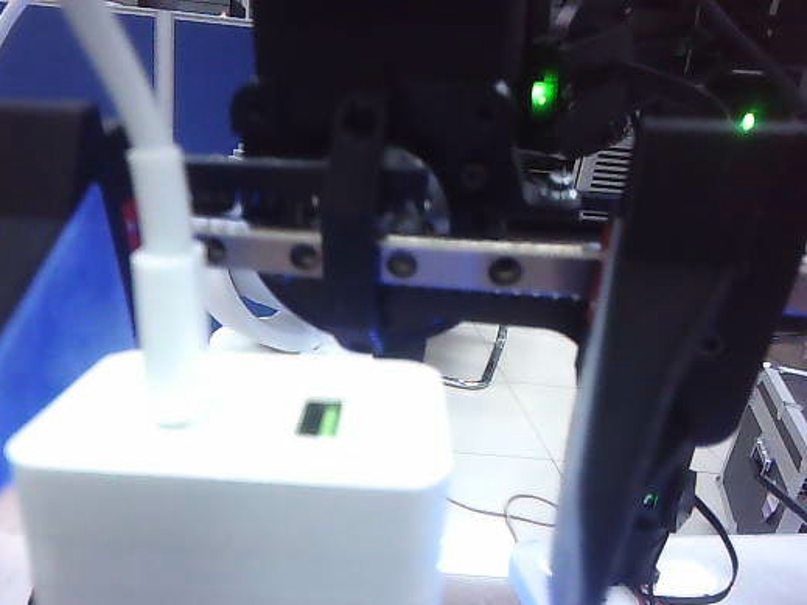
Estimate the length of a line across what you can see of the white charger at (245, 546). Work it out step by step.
Real size ≈ 3.9 cm
Edge pixels: (28, 546), (440, 546)
Apparent size = 440 − 28 = 412 px
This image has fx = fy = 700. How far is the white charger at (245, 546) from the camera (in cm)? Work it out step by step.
Distance from the camera = focal length × real size ÷ apparent size = 700 × 3.9 ÷ 412 = 6.6 cm
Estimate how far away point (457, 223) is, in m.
0.146
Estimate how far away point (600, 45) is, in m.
0.222
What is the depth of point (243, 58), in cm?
229.5
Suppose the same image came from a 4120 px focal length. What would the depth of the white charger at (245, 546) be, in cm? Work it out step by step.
Distance from the camera = focal length × real size ÷ apparent size = 4120 × 3.9 ÷ 412 = 39.0 cm
